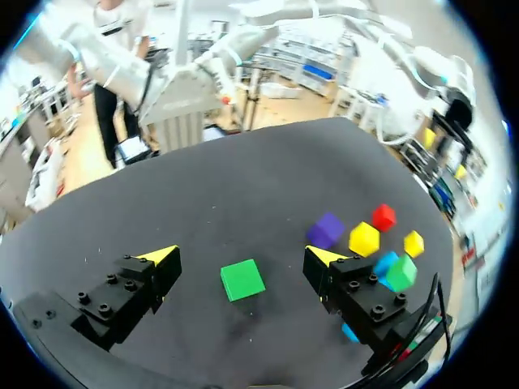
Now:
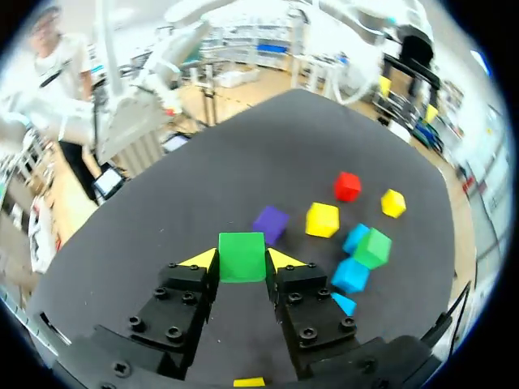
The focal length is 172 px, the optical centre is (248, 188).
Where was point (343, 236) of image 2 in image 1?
[374, 260]
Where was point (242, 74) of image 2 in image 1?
[285, 89]
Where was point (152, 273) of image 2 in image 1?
[190, 254]
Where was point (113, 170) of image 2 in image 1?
[140, 140]
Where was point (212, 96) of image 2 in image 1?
[255, 100]
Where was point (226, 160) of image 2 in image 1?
[286, 162]
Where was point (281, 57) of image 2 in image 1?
[324, 83]
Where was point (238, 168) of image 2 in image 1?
[297, 173]
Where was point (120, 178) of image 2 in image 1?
[146, 149]
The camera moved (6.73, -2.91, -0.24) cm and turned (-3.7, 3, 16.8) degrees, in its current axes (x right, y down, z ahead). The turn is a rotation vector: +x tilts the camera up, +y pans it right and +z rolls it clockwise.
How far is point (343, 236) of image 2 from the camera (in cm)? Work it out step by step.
Same point in image 1: (374, 260)
Lens distortion: too large to triangulate
Estimated depth ≈ 20.0 cm
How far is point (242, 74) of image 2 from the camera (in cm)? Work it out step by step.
Same point in image 1: (285, 89)
Lens distortion: too large to triangulate
Estimated depth ≈ 257.3 cm
